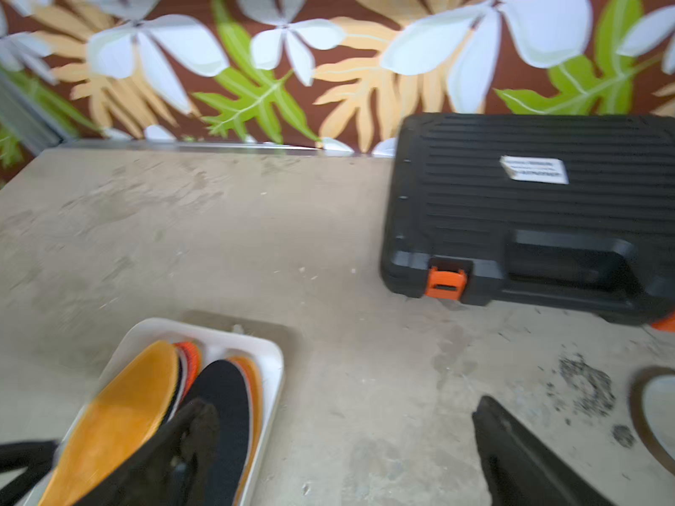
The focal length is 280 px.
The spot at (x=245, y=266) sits 40.6 cm from the camera.
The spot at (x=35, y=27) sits 46.2 cm from the camera.
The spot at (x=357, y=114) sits 47.9 cm from the camera.
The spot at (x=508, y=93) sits 42.2 cm from the camera.
